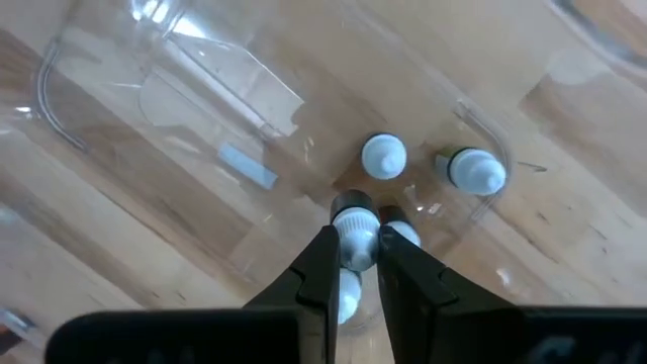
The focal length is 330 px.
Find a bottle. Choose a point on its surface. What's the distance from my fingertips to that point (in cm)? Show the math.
Where the fingertips would meet: pixel (360, 238), depth ≈ 10.9 cm
Bottle: pixel (468, 166), depth ≈ 12.8 cm
Ahead = object depth - fingertip depth = 12.8 - 10.9 = 1.9 cm
Right of the fingertips ≈ 4.4 cm
Down from the fingertips ≈ -2.5 cm
Distance = √(ahead² + right² + down²) = √(1.9² + 4.4² + (-2.5)²) = 5.4 cm
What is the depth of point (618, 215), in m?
0.168
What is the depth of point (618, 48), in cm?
15.2
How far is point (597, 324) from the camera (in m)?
0.035
